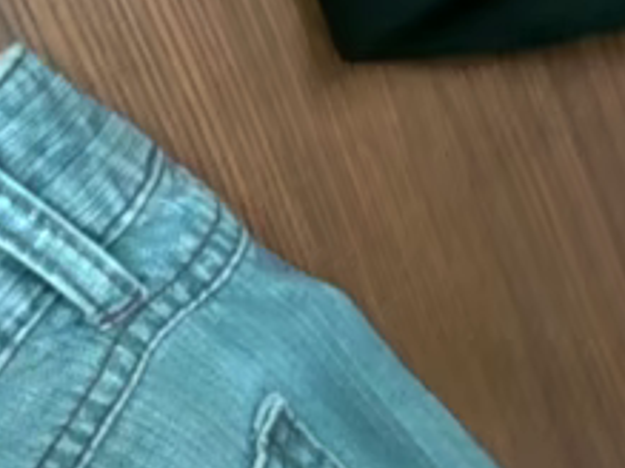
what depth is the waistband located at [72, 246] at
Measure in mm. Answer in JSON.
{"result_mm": 171}

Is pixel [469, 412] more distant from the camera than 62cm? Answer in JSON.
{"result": false}

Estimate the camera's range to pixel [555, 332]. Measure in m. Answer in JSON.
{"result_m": 0.286}

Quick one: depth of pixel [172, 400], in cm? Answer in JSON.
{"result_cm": 19.5}

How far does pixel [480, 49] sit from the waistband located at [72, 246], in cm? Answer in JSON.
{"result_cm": 13.0}

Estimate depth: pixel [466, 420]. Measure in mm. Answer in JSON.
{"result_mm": 270}

